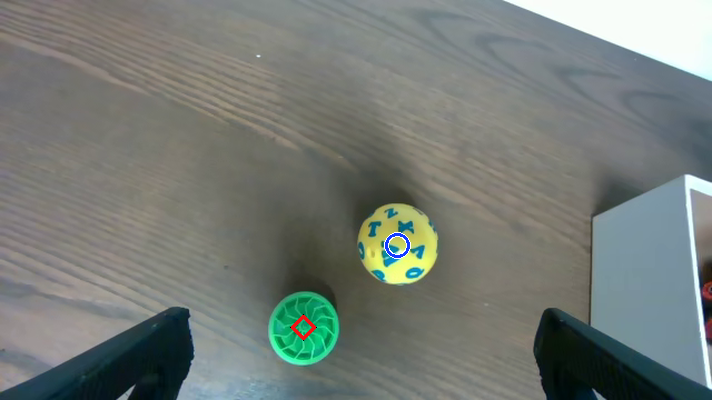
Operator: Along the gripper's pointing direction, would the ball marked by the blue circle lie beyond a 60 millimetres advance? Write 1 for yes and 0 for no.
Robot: 1
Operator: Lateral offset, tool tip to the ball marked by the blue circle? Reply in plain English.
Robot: 28 millimetres to the right to line up with the ball marked by the blue circle.
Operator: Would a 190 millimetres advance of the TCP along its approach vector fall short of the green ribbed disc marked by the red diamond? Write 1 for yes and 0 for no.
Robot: 0
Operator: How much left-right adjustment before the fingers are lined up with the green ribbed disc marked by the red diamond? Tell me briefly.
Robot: Maybe 40 millimetres to the left.
